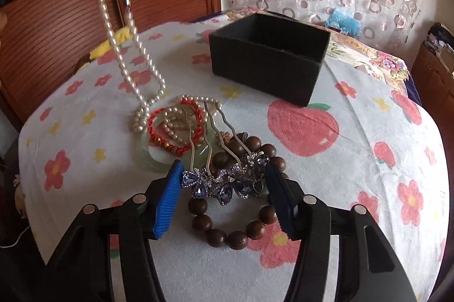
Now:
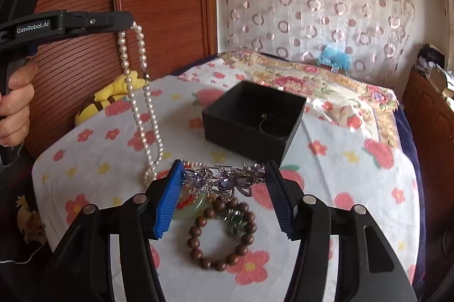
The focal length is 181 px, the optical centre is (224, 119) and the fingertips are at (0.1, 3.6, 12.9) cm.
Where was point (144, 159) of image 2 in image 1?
[136, 100]
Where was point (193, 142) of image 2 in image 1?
[198, 77]
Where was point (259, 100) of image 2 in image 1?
[276, 36]
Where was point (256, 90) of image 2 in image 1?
[272, 24]
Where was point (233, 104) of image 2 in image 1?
[247, 33]
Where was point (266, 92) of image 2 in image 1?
[284, 26]
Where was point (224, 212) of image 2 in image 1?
[242, 158]
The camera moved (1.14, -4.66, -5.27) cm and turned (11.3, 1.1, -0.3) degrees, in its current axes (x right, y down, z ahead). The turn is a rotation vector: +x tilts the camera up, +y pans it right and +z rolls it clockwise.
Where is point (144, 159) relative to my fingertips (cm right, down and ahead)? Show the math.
In image 1: (136, 100)
Lens distortion: too large to triangulate
Depth by eye ≈ 25.8 cm
Right of the camera ≈ -12.5 cm
Down from the camera ≈ 6.3 cm
Offset = (right, down, depth) - fingertips = (-12.5, 6.3, 25.8) - (0.1, 3.6, 12.9) = (-12.6, 2.7, 12.9) cm
If I closed now, would that point be between the fingertips? no
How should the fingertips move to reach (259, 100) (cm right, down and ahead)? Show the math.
In image 1: (276, 36)
Lens distortion: too large to triangulate
Depth by eye ≈ 33.5 cm
Right of the camera = (x - centre x) × depth / focal length = (259 - 224) × 33.5 / 181 = 6.5 cm
Down from the camera = (y - centre y) × depth / focal length = (100 - 119) × 33.5 / 181 = -3.5 cm
Offset = (right, down, depth) - fingertips = (6.5, -3.5, 33.5) - (0.1, 3.6, 12.9) = (6.4, -7.1, 20.6) cm
If I closed now, would that point be between the fingertips? no
